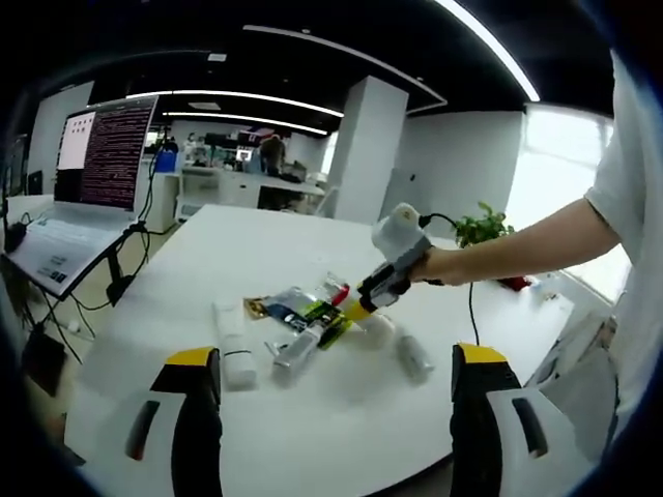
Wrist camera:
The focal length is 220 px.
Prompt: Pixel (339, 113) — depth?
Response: Roughly 441.1 cm from the viewpoint.

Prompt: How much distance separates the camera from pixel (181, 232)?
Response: Its depth is about 61.6 cm.

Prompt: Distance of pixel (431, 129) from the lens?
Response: Approximately 309.7 cm.

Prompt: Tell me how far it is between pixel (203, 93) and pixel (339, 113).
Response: Just about 338.9 cm.

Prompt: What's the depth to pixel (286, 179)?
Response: I'd estimate 309.0 cm.

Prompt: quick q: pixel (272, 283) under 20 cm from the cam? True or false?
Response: False.

